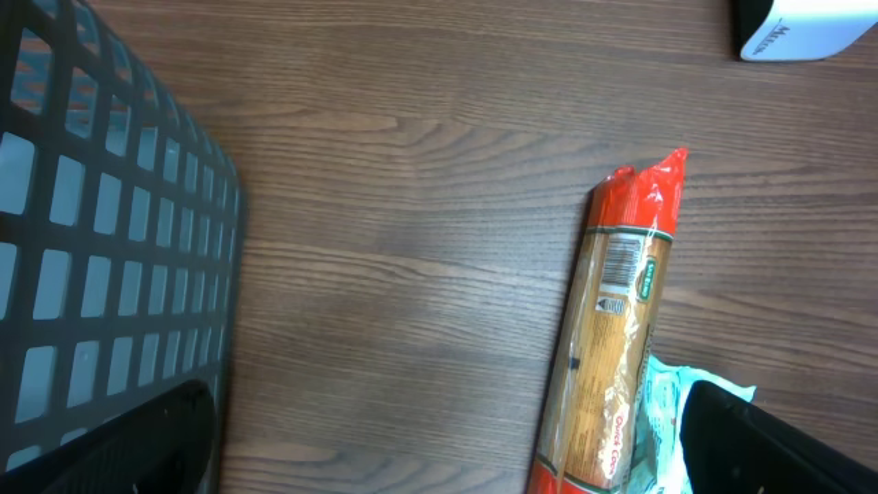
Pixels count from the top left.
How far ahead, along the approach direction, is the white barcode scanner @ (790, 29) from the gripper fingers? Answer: Roughly 32.5 centimeters ahead of the tips.
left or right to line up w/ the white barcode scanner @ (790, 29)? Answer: Easy: right.
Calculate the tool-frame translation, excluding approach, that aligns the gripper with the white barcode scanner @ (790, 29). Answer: Shift 28.1 centimeters right and 7.4 centimeters up.
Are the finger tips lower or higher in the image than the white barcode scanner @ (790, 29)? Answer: The finger tips are lower in the image.
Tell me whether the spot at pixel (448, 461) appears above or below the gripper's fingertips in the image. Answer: In the image, the spot at pixel (448, 461) is below the gripper's fingertips.
